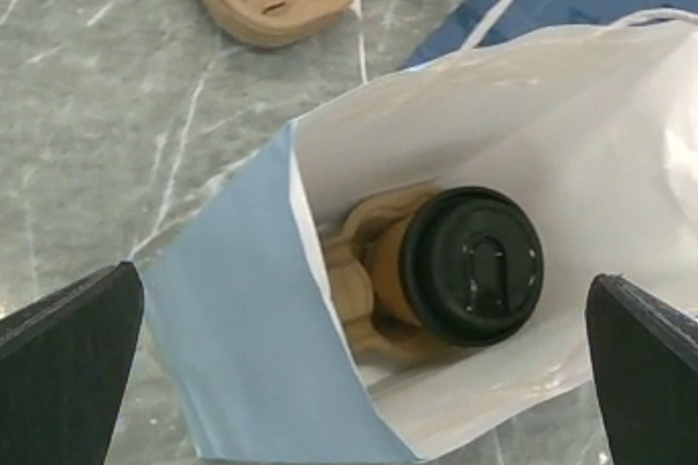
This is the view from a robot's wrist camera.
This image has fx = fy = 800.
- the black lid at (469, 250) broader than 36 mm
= Yes
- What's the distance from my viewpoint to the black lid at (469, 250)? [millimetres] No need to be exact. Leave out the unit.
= 429
